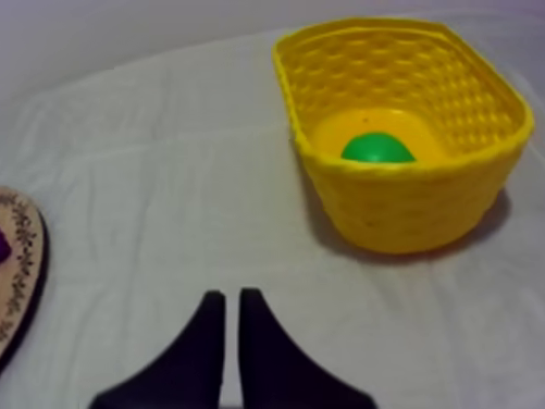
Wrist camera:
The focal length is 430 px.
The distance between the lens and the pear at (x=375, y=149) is 0.315 m.
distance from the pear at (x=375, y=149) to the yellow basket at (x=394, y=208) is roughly 0.068 m
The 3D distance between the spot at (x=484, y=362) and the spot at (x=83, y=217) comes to 0.364 m.
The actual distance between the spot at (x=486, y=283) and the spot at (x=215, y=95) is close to 0.367 m.
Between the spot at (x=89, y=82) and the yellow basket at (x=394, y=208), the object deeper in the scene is the spot at (x=89, y=82).
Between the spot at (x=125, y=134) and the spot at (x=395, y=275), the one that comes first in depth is the spot at (x=395, y=275).
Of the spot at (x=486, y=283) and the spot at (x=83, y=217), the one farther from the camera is the spot at (x=83, y=217).
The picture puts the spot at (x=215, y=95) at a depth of 0.499 m.
